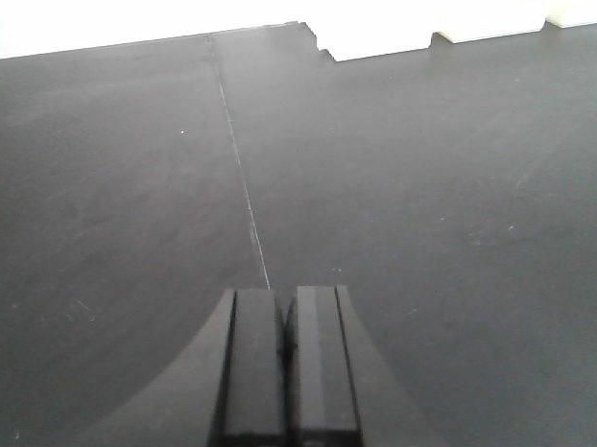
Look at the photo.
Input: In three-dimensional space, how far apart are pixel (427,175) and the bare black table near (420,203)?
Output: 0.040m
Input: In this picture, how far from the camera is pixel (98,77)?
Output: 0.610m
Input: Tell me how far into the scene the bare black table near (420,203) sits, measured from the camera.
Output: 0.368m
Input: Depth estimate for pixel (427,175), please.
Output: 0.396m
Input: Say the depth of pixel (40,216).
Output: 0.379m
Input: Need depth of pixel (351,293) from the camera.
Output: 0.301m
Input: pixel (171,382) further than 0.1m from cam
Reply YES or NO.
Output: NO
